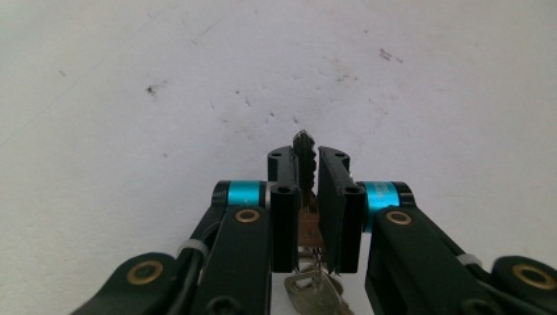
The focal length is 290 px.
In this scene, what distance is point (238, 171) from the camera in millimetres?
154

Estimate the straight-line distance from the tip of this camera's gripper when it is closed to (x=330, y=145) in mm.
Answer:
52

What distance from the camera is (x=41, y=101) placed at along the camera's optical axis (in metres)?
0.167

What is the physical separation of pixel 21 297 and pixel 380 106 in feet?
0.680

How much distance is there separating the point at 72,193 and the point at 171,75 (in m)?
0.085

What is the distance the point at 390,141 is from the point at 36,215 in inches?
7.60

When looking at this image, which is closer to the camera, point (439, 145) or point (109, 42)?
point (439, 145)

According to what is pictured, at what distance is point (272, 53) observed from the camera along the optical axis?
0.179 meters

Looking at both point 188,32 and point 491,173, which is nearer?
point 491,173

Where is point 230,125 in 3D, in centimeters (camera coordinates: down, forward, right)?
(-1.8, 16.3, -2.8)

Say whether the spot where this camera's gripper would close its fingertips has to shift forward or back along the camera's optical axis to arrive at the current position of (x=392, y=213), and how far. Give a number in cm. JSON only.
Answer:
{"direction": "back", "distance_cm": 4.1}

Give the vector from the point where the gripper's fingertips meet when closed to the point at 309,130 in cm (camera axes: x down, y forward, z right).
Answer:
(-2.3, 4.9, 0.8)

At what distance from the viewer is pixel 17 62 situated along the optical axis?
6.94 inches

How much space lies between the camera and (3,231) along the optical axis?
143 millimetres

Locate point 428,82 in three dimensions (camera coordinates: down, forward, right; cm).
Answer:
(-4.6, 17.4, 9.2)

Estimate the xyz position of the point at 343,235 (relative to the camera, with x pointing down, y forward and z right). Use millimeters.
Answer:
(22, 79, 18)

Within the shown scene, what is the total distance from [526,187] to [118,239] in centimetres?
21.6

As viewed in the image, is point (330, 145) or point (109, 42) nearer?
point (330, 145)

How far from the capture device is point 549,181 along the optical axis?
0.505 feet

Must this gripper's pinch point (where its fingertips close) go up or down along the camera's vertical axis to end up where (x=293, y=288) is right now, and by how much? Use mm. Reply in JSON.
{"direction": "down", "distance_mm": 42}

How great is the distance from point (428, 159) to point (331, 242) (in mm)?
102

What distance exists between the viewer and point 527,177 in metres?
0.154

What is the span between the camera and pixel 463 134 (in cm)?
16.3

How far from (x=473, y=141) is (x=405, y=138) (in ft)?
0.129

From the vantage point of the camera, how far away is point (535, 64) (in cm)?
17.9
